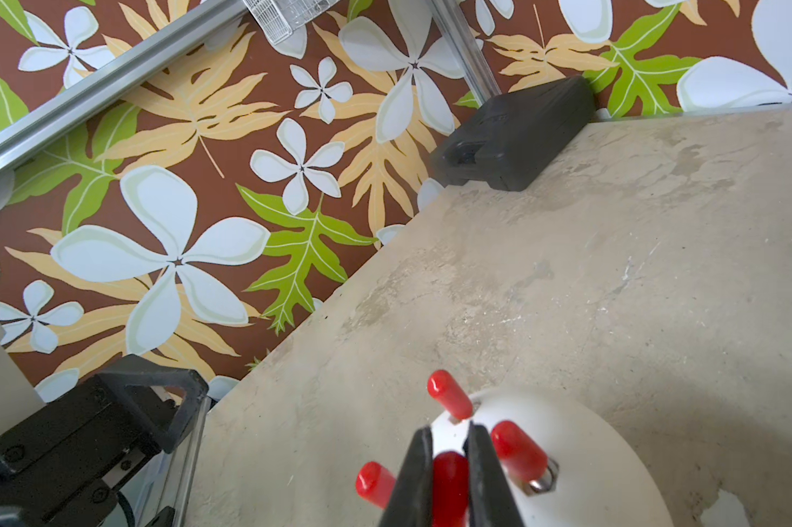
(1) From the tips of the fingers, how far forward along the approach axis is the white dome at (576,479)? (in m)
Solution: I'd say 0.014m.
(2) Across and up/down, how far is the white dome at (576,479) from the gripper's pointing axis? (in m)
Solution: It's 0.043m to the right and 0.034m down.
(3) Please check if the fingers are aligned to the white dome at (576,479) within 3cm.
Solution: No.
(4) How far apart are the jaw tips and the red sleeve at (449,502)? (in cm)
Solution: It measures 1.6cm.
